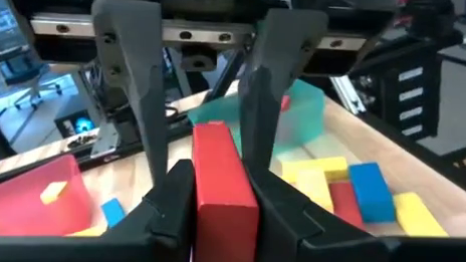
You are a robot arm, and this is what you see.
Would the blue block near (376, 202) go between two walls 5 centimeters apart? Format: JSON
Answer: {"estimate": true}
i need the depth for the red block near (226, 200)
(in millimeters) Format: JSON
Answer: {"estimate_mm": 77}
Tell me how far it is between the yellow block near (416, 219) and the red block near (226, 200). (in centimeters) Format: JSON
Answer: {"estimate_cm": 30.8}
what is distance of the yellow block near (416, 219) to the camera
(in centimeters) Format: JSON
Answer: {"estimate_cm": 29.8}
